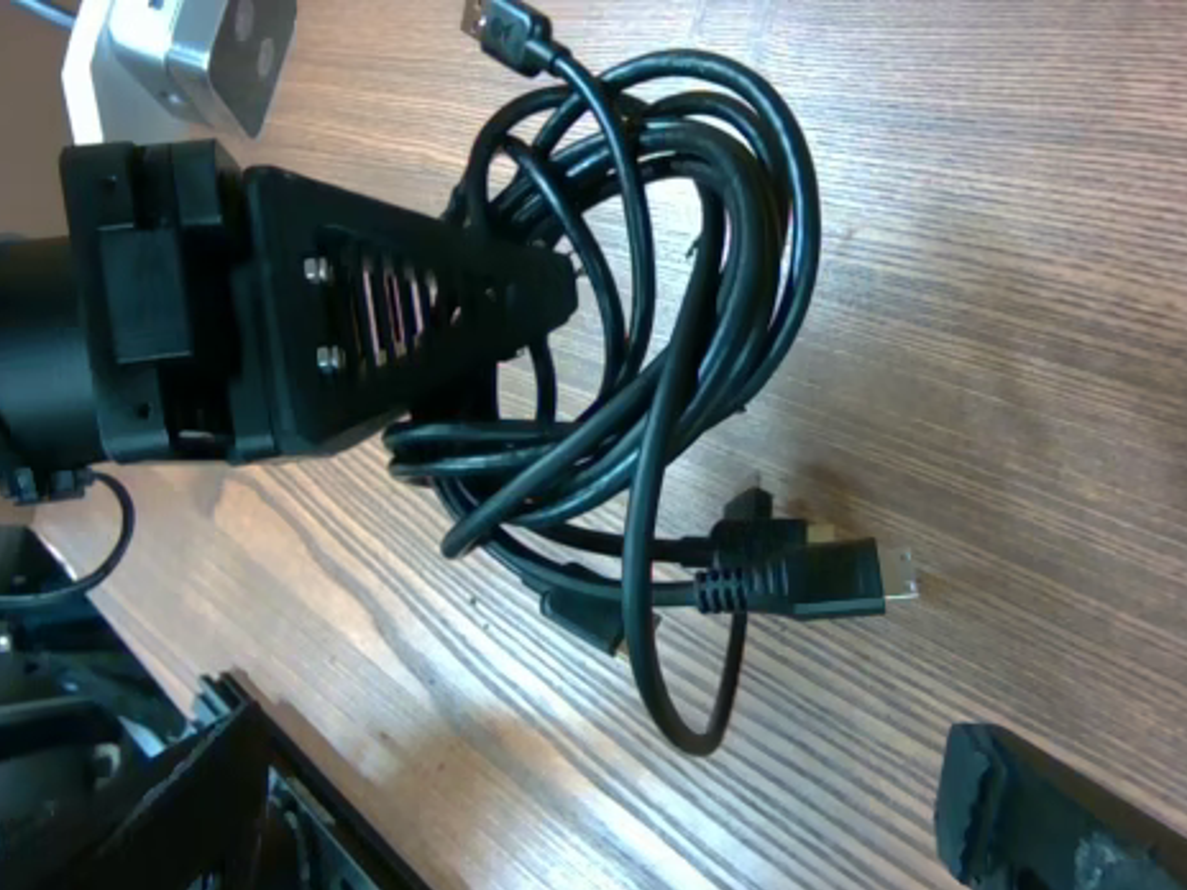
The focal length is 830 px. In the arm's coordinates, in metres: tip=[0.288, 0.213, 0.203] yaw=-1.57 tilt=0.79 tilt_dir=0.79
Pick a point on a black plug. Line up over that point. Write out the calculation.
Black plug: pixel (525, 47)
Going straight down, the gripper lands at: (1006, 620)
Error right in the picture ~ -0.070 m
Error up in the picture ~ 0.141 m
Picture right, in the arm's axes = (cos(yaw), sin(yaw)) = (cos(-1.57), sin(-1.57)) = (0.001, -1.000)
Picture up, in the arm's axes = (-sin(yaw), cos(yaw)) = (1.000, 0.001)
Move = error right * picture right + error up * picture up = -0.070 * (0.001, -1.000) + 0.141 * (1.000, 0.001) = (0.141, 0.070) m
New position = tip + move = (0.288, 0.213) + (0.141, 0.070) = (0.429, 0.283) m
Length of the move = sqrt(0.141**2 + 0.070**2) = 0.157 m
Lined up to begin with (within 0.02 m)? 0.157 >= 0.02, so no
